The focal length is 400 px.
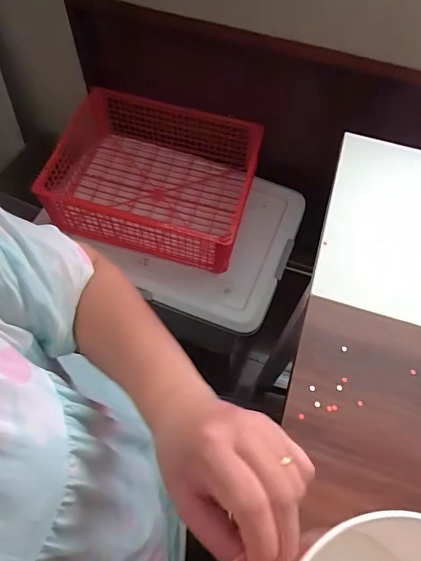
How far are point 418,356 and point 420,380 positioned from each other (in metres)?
0.026

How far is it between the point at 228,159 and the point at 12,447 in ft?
3.059

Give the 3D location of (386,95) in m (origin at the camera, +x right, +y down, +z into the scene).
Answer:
(0.368, -0.387, 0.830)

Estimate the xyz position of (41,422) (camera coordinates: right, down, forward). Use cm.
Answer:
(-11.2, 9.4, 26.3)

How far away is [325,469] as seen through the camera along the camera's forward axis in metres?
0.375

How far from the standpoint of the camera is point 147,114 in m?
0.984

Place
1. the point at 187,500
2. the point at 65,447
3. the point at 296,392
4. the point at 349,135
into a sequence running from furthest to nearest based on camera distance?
the point at 349,135
the point at 296,392
the point at 65,447
the point at 187,500

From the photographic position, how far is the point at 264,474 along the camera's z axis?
0.213 metres

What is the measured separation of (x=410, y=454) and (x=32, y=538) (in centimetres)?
33.5

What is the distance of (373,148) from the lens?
0.588 meters

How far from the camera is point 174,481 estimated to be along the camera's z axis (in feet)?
0.790

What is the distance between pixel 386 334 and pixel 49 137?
1.009 metres

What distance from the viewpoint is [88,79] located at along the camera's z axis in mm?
941

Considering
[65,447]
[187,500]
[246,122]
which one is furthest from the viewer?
[246,122]

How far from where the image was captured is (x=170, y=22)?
76.7cm

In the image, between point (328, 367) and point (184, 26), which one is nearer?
point (328, 367)

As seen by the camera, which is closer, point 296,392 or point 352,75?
point 296,392

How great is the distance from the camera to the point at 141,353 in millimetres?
340

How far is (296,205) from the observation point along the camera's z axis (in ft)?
3.355

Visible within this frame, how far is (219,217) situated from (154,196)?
0.579ft

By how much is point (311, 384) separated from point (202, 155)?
0.791m

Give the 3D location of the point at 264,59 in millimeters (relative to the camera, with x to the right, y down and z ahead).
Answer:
(110, -453, 811)

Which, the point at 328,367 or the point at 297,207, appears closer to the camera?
the point at 328,367
